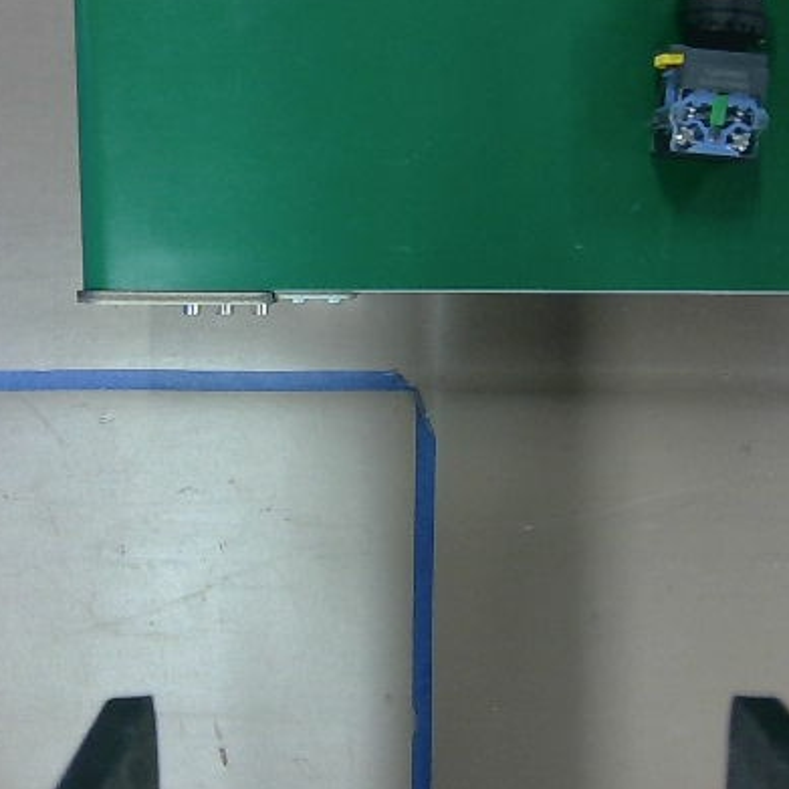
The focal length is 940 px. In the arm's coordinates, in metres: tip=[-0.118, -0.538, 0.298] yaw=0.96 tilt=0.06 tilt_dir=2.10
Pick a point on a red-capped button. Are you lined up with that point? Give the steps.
Red-capped button: at (717, 67)
Spot straight below the gripper: (394, 457)
Gap right in the image ≈ 0.127 m
Gap up in the image ≈ 0.164 m
Image right, in the arm's axes = (cos(yaw), sin(yaw)) = (cos(0.96), sin(0.96)) = (0.574, 0.819)
Image up, in the arm's axes = (-sin(yaw), cos(yaw)) = (-0.819, 0.574)
Move = gap right * image right + gap up * image up = 0.127 * (0.574, 0.819) + 0.164 * (-0.819, 0.574) = (-0.061, 0.198) m
Goal = tip + move = (-0.118, -0.538) + (-0.061, 0.198) = (-0.179, -0.340) m
Length of the move = sqrt((-0.061)^2 + 0.198^2) = 0.207 m
Lined up (within 0.02 m)? 0.207 >= 0.02, so no
